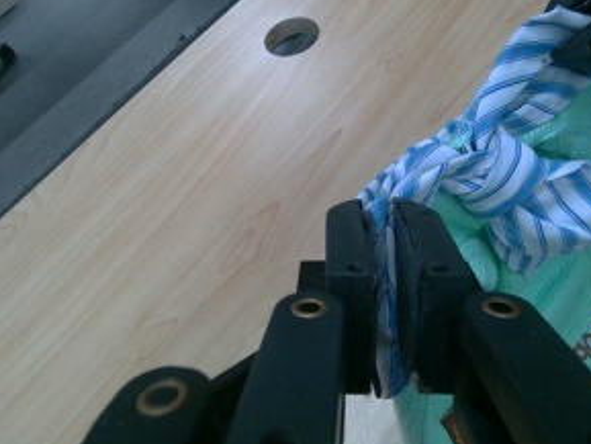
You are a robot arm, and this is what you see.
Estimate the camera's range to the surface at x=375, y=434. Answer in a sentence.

In camera coordinates, the surface at x=375, y=434 has a depth of 22 cm.

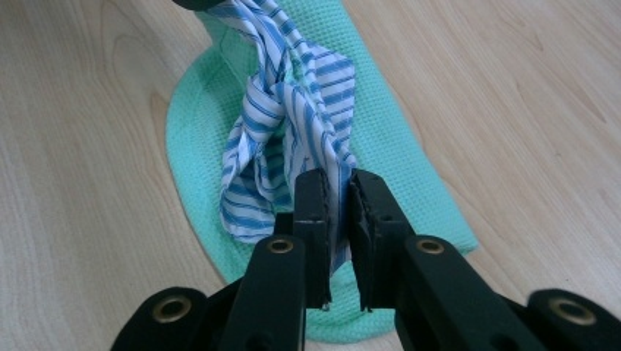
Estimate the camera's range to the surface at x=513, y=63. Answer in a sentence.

In camera coordinates, the surface at x=513, y=63 has a depth of 24 cm.

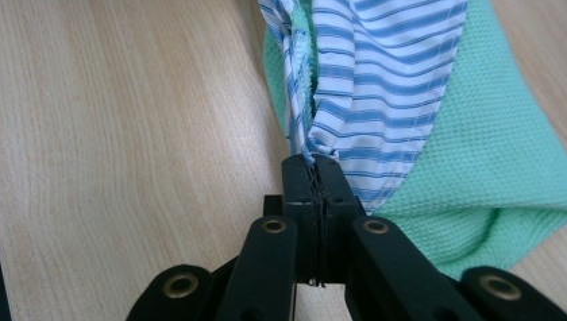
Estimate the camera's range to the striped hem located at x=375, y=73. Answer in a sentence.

In camera coordinates, the striped hem located at x=375, y=73 has a depth of 12 cm.

